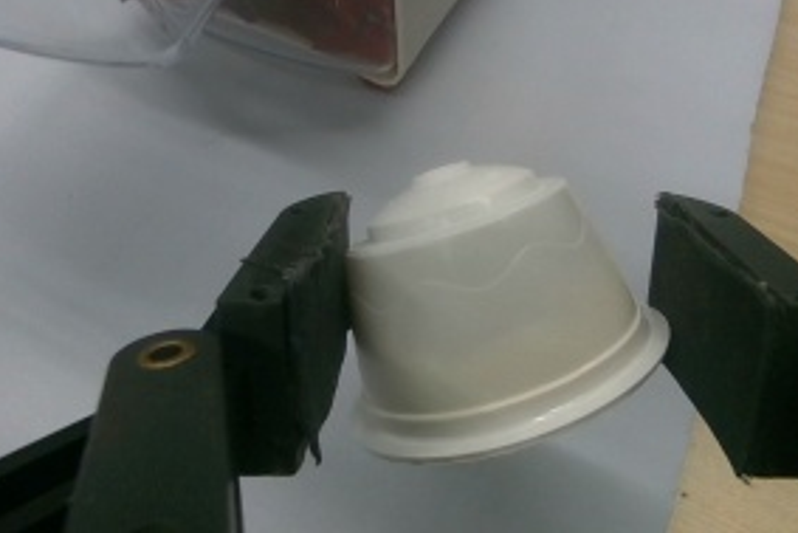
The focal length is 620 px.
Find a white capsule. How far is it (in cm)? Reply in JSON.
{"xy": [497, 308], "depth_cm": 8.3}
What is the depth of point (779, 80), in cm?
25.4
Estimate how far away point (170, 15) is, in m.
0.104
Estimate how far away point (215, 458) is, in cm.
5.2
